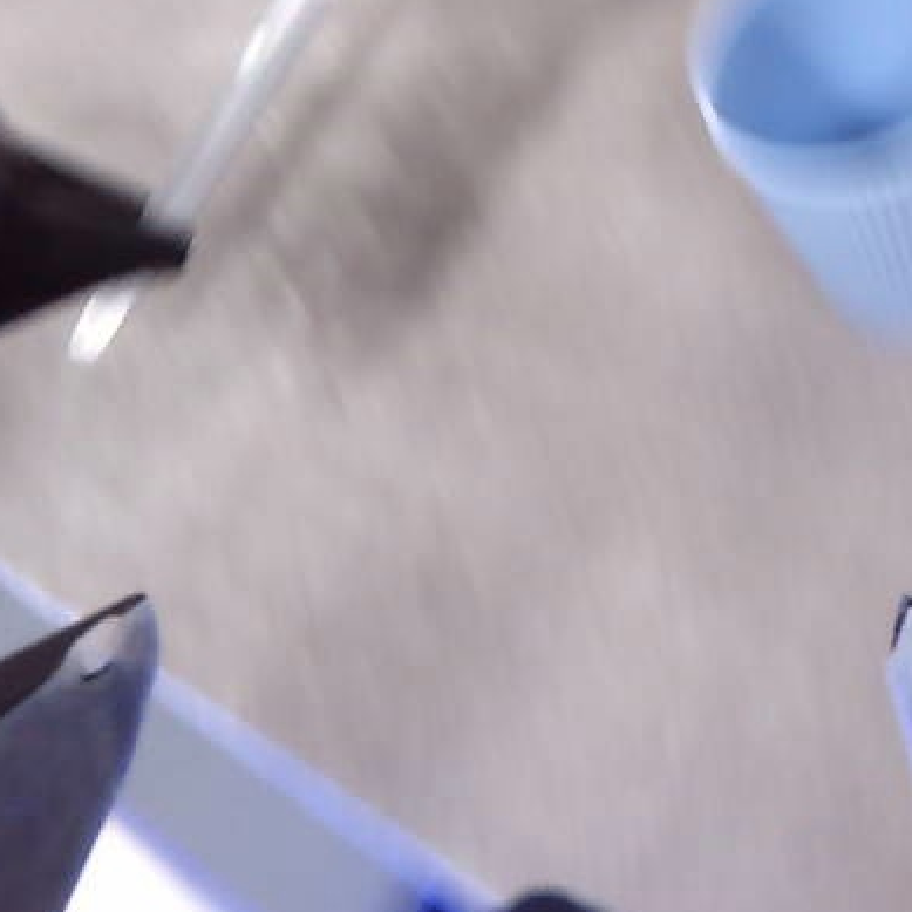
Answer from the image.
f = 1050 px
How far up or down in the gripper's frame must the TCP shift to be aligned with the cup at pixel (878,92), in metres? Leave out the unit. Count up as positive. 0.049
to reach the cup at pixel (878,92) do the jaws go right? Yes
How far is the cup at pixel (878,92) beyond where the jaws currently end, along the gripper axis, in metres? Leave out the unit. 0.216
